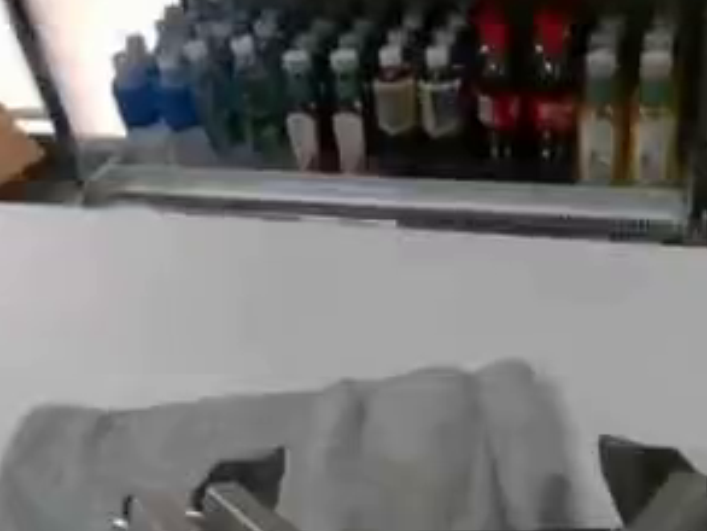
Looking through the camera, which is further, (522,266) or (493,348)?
(522,266)

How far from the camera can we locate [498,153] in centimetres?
112.3

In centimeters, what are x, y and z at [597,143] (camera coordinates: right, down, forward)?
(32.8, -16.3, 105.5)

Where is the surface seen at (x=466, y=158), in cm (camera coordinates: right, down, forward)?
(16.5, -15.3, 114.7)

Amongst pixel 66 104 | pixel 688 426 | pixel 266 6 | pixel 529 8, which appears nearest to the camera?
pixel 688 426

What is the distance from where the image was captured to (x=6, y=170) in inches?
81.99

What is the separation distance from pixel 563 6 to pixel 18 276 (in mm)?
960

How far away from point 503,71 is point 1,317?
827 millimetres

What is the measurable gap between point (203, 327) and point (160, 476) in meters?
0.074

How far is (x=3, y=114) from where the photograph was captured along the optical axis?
2111 millimetres

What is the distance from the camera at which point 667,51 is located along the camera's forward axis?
3.274 feet

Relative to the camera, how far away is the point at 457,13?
1.201 metres

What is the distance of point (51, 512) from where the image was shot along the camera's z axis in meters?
0.251

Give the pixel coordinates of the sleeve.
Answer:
(295, 440)

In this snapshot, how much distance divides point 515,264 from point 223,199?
950 millimetres

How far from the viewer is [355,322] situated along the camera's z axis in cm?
30.4

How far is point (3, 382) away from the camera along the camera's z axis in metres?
0.309

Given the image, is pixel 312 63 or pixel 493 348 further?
pixel 312 63
